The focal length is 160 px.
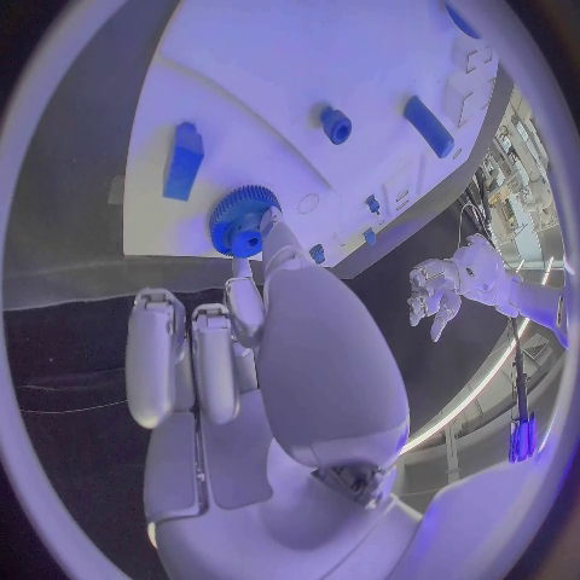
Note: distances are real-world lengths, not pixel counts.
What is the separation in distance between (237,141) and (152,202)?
60mm

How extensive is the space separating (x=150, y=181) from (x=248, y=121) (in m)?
0.061

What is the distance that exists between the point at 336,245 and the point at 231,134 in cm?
24.4

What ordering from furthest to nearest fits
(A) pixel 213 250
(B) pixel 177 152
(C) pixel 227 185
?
(A) pixel 213 250 > (C) pixel 227 185 > (B) pixel 177 152

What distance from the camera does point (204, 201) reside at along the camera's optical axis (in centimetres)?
9.8

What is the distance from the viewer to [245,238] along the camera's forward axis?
117 mm

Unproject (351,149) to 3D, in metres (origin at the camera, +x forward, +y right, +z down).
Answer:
(0.093, 0.047, -0.080)

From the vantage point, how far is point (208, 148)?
7.0 centimetres

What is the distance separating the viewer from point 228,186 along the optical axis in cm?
9.8

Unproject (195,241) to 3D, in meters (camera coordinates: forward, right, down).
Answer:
(0.125, -0.076, -0.033)

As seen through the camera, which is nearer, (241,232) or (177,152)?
(177,152)

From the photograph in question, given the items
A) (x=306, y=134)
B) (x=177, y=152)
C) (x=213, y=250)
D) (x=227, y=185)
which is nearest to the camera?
(x=177, y=152)

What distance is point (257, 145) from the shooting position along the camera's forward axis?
0.082 meters

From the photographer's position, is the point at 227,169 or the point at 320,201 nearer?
the point at 227,169

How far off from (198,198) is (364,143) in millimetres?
120

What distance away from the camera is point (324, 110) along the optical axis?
6.3 centimetres

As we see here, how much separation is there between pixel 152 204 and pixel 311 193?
0.418ft

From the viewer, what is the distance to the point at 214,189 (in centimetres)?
9.4

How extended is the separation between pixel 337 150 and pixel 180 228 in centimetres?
12.2

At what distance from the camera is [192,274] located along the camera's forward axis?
6.48 inches

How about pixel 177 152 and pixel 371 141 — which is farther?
pixel 371 141

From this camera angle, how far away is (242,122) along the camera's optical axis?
0.066 m

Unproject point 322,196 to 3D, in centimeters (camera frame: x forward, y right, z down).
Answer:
(14.8, 3.7, -7.4)
